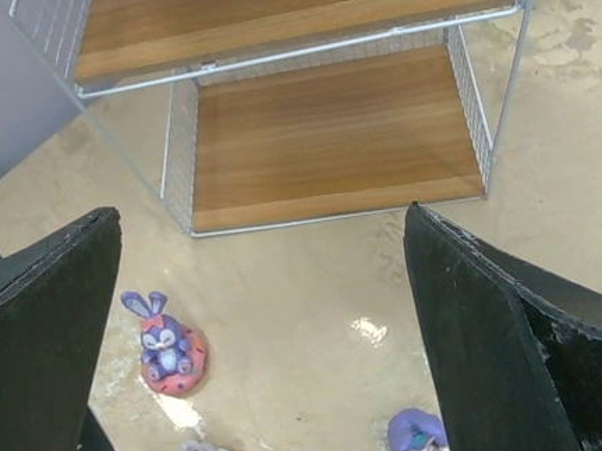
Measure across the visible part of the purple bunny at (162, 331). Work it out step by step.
True span ≈ 3.6 cm
Endpoints: (141, 338), (181, 325)
Span in pixels = √((181 - 141)² + (338 - 325)²) = 42 px
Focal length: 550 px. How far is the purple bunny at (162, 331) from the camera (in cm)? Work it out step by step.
Distance from the camera = focal length × true span / span in pixels = 550 × 3.6 / 42 = 47.1 cm
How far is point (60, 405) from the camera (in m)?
0.106
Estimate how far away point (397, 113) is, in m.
0.579
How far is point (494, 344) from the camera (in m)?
0.091
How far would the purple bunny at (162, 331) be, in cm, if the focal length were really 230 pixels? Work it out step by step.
Distance from the camera = focal length × true span / span in pixels = 230 × 3.6 / 42 = 19.7 cm
